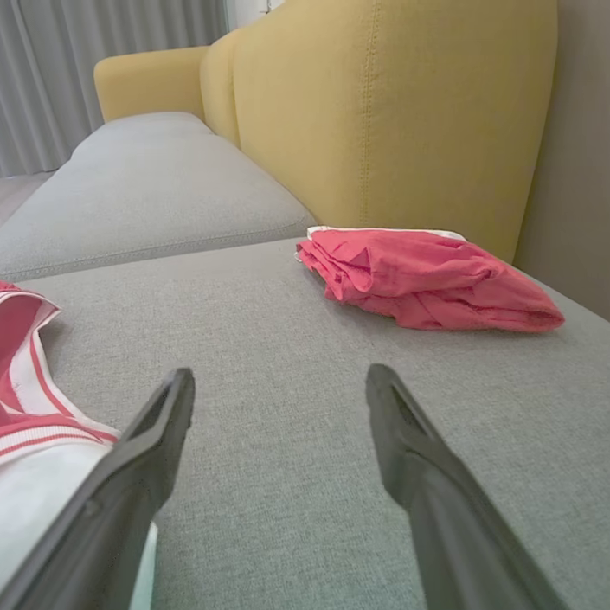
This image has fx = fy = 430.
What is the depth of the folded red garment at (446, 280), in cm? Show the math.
Real size ≈ 14.7 cm
Edges: (320, 275), (536, 285)
Size in pixels = √((536 - 320)² + (285 - 275)²) = 216 px
Distance = focal length · real size / size in pixels = 430 · 14.7 / 216 = 29.3 cm
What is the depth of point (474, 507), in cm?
6.9
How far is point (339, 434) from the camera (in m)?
0.224
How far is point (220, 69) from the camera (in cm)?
167.4
